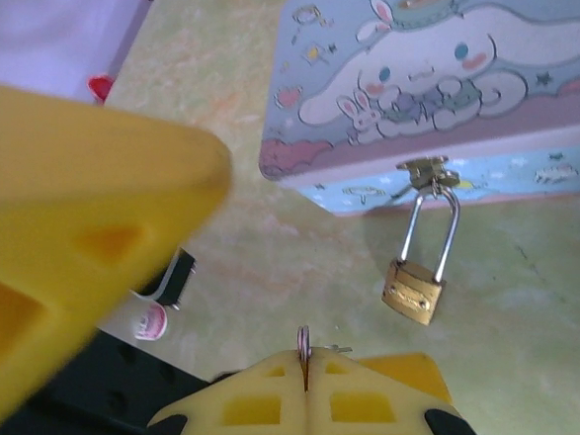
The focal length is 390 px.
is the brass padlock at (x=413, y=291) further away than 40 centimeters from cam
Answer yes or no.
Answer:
no
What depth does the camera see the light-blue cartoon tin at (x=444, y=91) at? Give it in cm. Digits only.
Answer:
16.2
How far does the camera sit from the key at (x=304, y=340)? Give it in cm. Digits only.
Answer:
9.2
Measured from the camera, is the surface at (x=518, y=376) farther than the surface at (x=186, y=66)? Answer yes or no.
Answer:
no
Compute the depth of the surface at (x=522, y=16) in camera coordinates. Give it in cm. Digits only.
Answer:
15.2
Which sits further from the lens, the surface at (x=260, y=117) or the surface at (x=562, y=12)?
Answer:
surface at (x=260, y=117)
